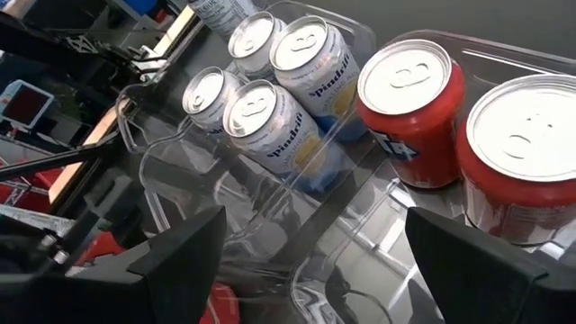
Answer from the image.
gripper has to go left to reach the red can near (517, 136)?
no

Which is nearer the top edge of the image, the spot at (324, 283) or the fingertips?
the fingertips

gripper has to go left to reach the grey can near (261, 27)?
yes

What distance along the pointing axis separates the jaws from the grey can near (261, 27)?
21.6cm

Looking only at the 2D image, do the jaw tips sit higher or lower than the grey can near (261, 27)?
lower

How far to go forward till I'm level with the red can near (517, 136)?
3.4cm

